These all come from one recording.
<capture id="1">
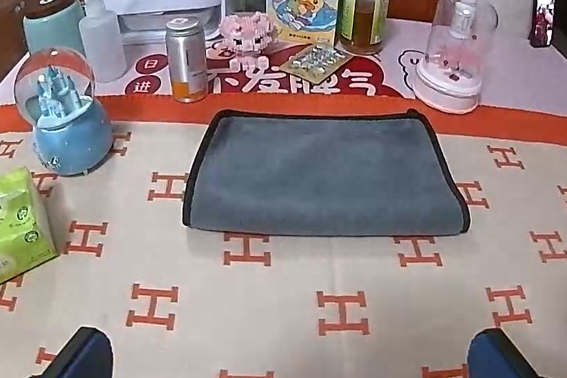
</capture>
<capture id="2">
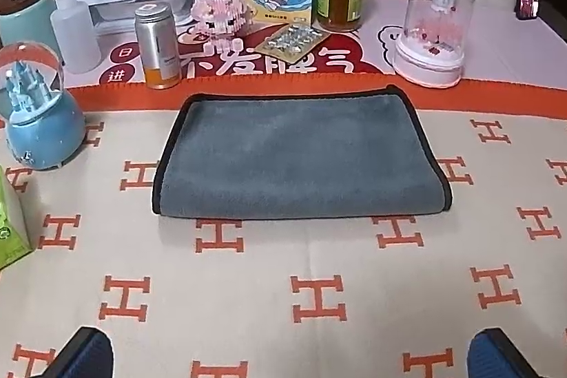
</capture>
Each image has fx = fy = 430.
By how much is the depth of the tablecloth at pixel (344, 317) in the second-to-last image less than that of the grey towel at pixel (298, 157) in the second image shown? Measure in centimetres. 7.9 cm
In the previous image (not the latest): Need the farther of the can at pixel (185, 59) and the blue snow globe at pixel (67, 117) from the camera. The can
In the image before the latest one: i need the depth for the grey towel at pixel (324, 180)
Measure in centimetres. 45.9 cm
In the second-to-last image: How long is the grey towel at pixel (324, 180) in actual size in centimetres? 29.5 cm
